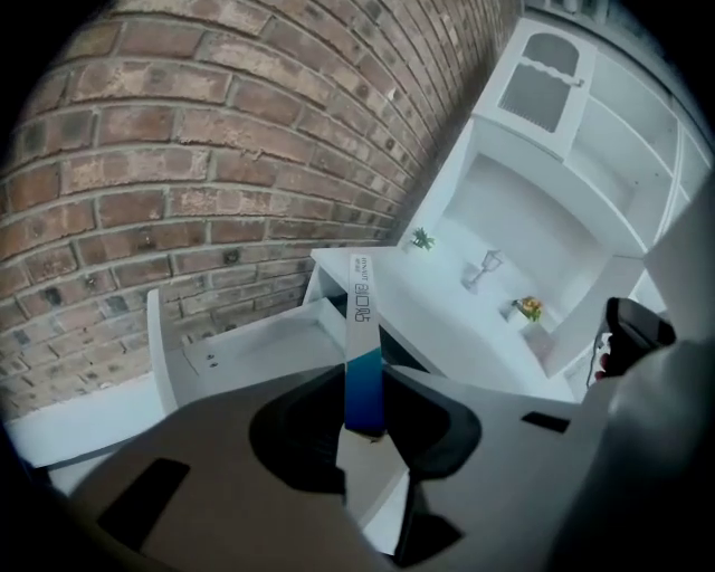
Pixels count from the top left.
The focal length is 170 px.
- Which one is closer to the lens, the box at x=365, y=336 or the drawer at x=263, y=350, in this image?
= box
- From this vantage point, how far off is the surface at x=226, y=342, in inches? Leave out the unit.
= 9.0
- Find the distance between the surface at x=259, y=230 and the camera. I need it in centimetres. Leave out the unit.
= 32.1
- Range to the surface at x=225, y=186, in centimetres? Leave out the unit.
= 21.4
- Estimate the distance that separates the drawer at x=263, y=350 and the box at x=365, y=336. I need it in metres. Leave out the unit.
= 0.302
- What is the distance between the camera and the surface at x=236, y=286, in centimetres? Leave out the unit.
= 36.1
